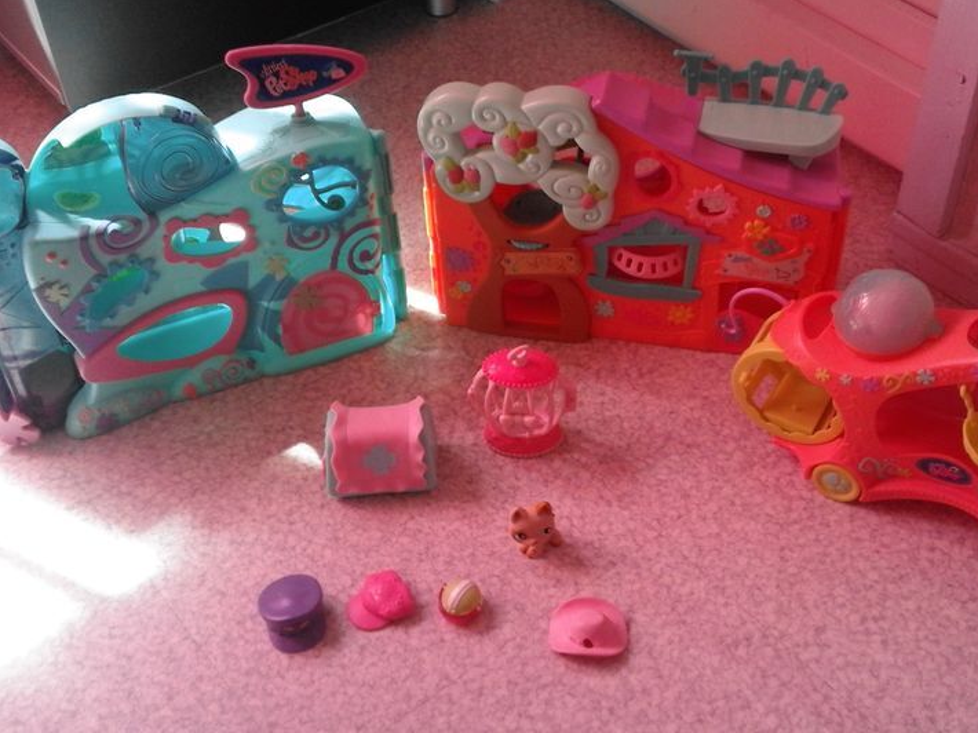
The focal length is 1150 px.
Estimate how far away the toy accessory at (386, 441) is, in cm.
83.0
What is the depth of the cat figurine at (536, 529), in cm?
78.0
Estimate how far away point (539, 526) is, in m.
0.765
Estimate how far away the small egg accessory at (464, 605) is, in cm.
74.3
